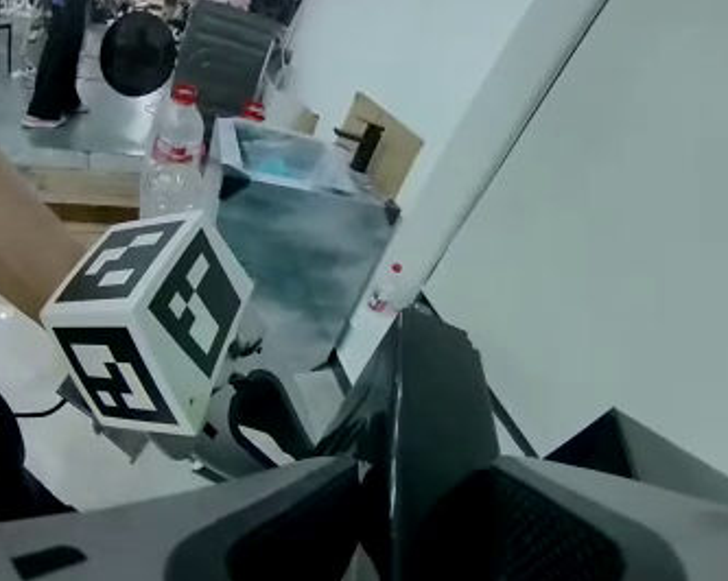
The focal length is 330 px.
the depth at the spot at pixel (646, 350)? About 600 millimeters.
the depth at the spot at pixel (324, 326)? About 1275 millimeters.
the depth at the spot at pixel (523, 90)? About 817 millimeters.
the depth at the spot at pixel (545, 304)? About 844 millimeters.
